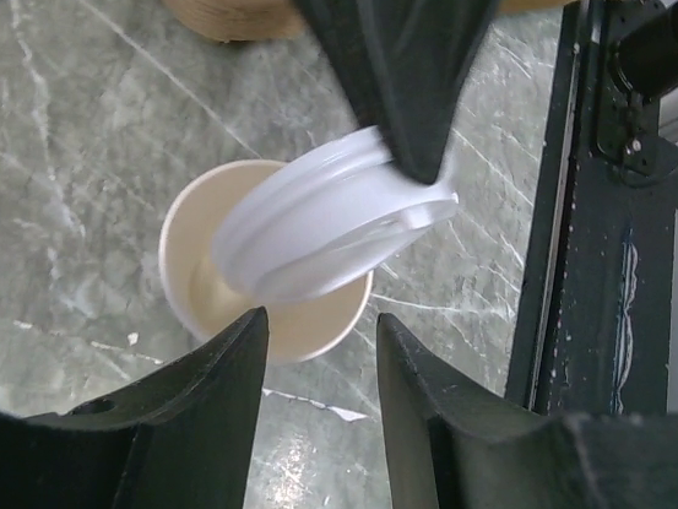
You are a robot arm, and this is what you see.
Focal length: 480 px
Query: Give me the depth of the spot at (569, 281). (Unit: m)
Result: 0.387 m
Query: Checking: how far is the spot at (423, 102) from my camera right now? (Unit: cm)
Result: 13.0 cm
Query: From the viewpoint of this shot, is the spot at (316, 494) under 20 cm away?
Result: no
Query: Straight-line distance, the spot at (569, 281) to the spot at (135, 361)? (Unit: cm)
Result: 32.7 cm
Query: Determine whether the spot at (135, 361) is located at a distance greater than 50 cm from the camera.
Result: no
